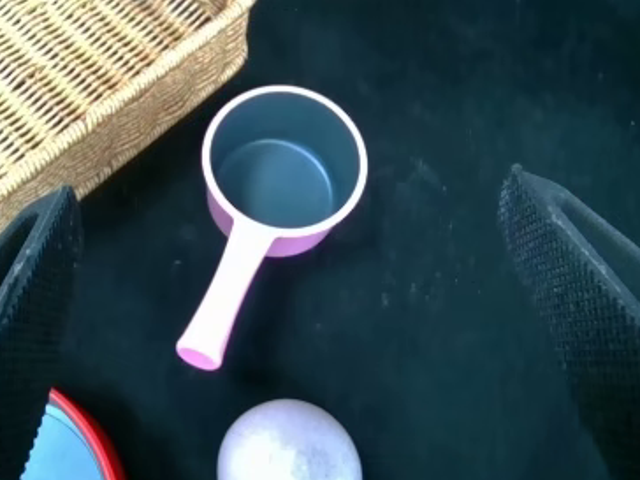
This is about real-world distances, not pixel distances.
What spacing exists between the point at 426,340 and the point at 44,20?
30.6 cm

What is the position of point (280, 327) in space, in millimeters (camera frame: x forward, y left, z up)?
(316, 23, -48)

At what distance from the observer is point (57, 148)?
10.22 inches

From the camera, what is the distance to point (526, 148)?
15.42 inches

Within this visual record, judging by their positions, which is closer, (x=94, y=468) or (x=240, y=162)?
(x=94, y=468)

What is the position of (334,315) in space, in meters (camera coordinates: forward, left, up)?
(0.324, -0.007, -0.042)

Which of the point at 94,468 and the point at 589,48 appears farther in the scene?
the point at 589,48

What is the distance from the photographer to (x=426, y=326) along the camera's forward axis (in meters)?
0.33

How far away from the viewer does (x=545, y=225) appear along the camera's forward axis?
107 mm

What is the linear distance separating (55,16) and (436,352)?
31.1 cm

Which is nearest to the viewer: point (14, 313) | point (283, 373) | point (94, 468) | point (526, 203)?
point (14, 313)

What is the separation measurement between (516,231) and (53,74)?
308 mm

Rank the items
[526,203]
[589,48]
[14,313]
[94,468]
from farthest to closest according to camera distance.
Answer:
1. [589,48]
2. [94,468]
3. [526,203]
4. [14,313]

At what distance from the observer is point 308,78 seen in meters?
0.37

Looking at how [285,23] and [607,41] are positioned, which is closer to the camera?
[285,23]

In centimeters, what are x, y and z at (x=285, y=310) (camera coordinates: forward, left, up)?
(32.0, 2.0, -3.9)

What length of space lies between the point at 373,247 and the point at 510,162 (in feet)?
0.38

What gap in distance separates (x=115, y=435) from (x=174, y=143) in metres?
0.17

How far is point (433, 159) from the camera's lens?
372mm

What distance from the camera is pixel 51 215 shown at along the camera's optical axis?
101 mm

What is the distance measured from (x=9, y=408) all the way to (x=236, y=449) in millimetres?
198

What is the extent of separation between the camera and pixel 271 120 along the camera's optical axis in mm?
327

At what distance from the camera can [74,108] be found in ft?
1.06
